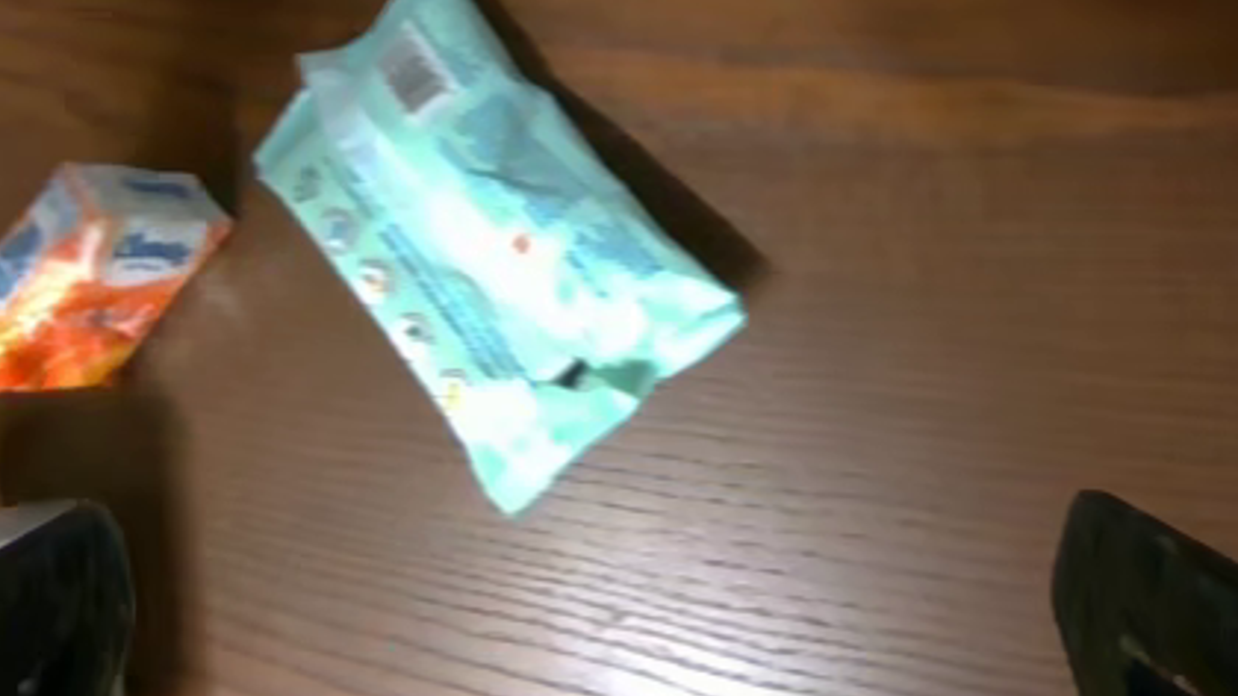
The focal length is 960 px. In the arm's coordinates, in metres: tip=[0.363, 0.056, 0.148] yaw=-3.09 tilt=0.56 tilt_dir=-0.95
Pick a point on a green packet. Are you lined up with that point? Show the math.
Green packet: pixel (540, 302)
Going straight down, the gripper lands at: (777, 396)
Gap right in the image ~ -0.055 m
Gap up in the image ~ 0.024 m
Image right, in the arm's axes = (cos(yaw), sin(yaw)) = (cos(-3.09), sin(-3.09)) = (-0.999, -0.052)
Image up, in the arm's axes = (-sin(yaw), cos(yaw)) = (0.052, -0.999)
Move = gap right * image right + gap up * image up = -0.055 * (-0.999, -0.052) + 0.024 * (0.052, -0.999) = (0.056, -0.021) m
New position = tip + move = (0.363, 0.056) + (0.056, -0.021) = (0.419, 0.035) m
Length of the move = sqrt(0.056**2 + (-0.021)**2) = 0.060 m
Lined up (within 0.02 m)? 0.060 >= 0.02, so no
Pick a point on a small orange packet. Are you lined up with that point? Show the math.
Small orange packet: pixel (63, 299)
Going straight down, the gripper lands at: (777, 396)
Gap right in the image ~ -0.186 m
Gap up in the image ~ 0.024 m
Image right, in the arm's axes = (cos(yaw), sin(yaw)) = (cos(-3.09), sin(-3.09)) = (-0.999, -0.052)
Image up, in the arm's axes = (-sin(yaw), cos(yaw)) = (0.052, -0.999)
Move = gap right * image right + gap up * image up = -0.186 * (-0.999, -0.052) + 0.024 * (0.052, -0.999) = (0.187, -0.014) m
New position = tip + move = (0.363, 0.056) + (0.187, -0.014) = (0.550, 0.042) m
Length of the move = sqrt(0.187**2 + (-0.014)**2) = 0.188 m
Lined up (within 0.02 m)? 0.188 >= 0.02, so no
